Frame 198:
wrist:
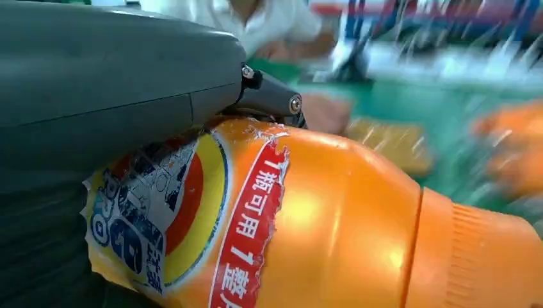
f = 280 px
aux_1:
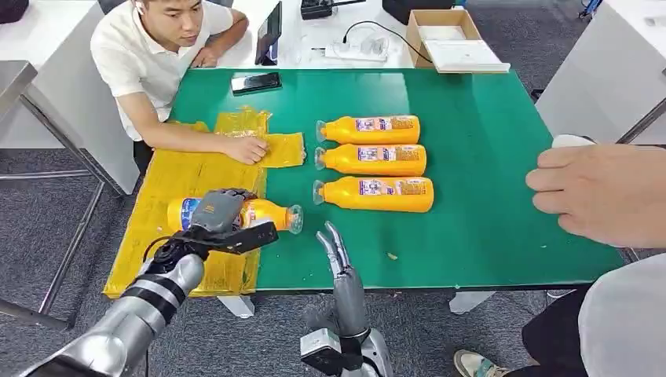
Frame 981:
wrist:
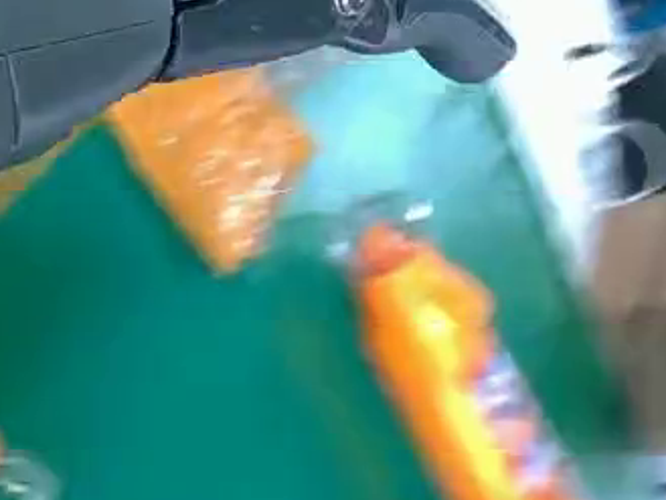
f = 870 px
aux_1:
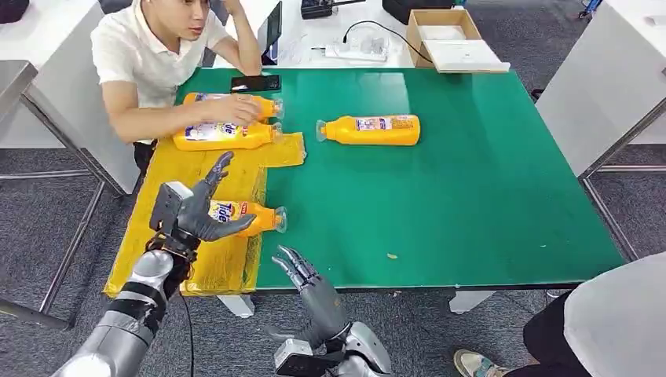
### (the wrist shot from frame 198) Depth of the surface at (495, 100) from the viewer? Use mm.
Looking through the camera, the surface at (495, 100) is about 543 millimeters away.

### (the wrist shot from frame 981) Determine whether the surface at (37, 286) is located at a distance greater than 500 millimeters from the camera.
nope

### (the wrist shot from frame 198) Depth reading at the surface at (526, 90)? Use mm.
The surface at (526, 90) lies at roughly 577 millimeters from the camera.

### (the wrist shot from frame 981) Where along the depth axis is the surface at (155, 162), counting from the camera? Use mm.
The distance between the lens and the surface at (155, 162) is 430 millimeters.

